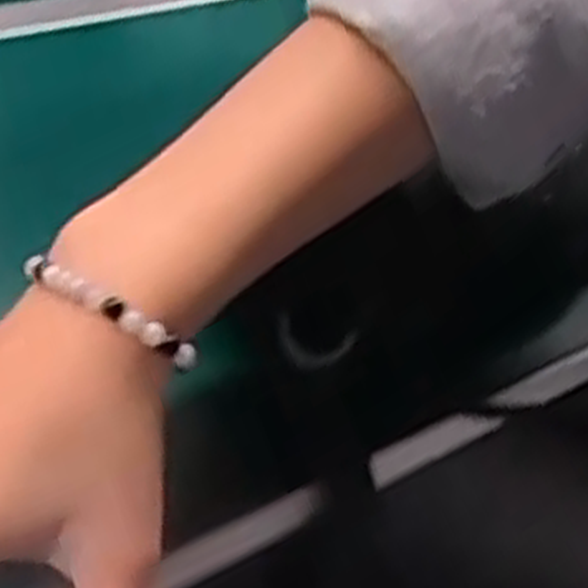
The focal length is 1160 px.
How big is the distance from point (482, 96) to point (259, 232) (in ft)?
0.259

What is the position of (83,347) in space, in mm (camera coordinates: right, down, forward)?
(-53, 13, 291)

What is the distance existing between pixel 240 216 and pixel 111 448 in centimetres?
6.9

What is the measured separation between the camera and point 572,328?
1.468 ft

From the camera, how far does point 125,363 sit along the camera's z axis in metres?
0.292

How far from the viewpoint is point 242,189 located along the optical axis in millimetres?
309

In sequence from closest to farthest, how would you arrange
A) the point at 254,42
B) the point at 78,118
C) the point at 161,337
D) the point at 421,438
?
the point at 161,337, the point at 421,438, the point at 78,118, the point at 254,42

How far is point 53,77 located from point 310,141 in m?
0.315

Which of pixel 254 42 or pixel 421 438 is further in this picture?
pixel 254 42

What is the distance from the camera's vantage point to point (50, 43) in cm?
60.5

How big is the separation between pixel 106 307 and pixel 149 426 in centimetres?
3.4

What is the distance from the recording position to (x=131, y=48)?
0.631m

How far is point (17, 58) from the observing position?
59.0 cm

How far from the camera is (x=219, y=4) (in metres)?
0.674

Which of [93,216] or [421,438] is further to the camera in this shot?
[421,438]

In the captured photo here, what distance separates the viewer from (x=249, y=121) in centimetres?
33.0

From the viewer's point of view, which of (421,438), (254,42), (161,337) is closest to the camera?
(161,337)

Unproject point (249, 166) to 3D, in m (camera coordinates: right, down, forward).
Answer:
(-0.012, -0.034, 0.311)

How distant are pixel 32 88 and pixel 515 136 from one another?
30.9 centimetres

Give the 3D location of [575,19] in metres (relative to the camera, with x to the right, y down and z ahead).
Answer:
(0.082, -0.080, 0.344)

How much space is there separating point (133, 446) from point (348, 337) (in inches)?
5.12

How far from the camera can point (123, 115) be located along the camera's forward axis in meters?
0.627

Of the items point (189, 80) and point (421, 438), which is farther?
point (189, 80)
